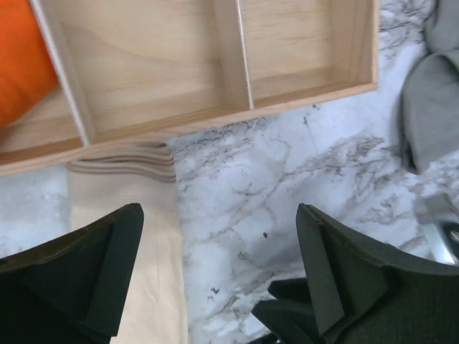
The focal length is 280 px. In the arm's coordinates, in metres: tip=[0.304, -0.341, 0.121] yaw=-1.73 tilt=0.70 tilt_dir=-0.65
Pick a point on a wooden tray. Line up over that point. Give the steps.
Wooden tray: at (150, 69)
Spot straight below the gripper: (179, 167)
Gap right in the picture ≈ -0.019 m
Gap up in the picture ≈ 0.078 m
Picture right, in the arm's axes = (cos(yaw), sin(yaw)) = (cos(-1.73), sin(-1.73)) = (-0.159, -0.987)
Picture up, in the arm's axes = (-sin(yaw), cos(yaw)) = (0.987, -0.159)
Move = gap right * picture right + gap up * picture up = -0.019 * (-0.159, -0.987) + 0.078 * (0.987, -0.159) = (0.080, 0.006) m
New position = tip + move = (0.304, -0.341) + (0.080, 0.006) = (0.384, -0.335) m
Distance to move = sqrt(0.080^2 + 0.006^2) = 0.080 m
Lined up to begin with (within 0.02 m)? 0.080 >= 0.02, so no
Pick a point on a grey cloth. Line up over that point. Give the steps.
Grey cloth: at (431, 89)
Spot straight below the gripper: (179, 167)
Gap right in the picture ≈ 0.272 m
Gap up in the picture ≈ 0.067 m
Picture right, in the arm's axes = (cos(yaw), sin(yaw)) = (cos(-1.73), sin(-1.73)) = (-0.159, -0.987)
Picture up, in the arm's axes = (-sin(yaw), cos(yaw)) = (0.987, -0.159)
Move = gap right * picture right + gap up * picture up = 0.272 * (-0.159, -0.987) + 0.067 * (0.987, -0.159) = (0.023, -0.279) m
New position = tip + move = (0.304, -0.341) + (0.023, -0.279) = (0.327, -0.620) m
Distance to move = sqrt(0.023^2 + (-0.279)^2) = 0.280 m
Lined up to begin with (within 0.02 m)? 0.280 >= 0.02, so no
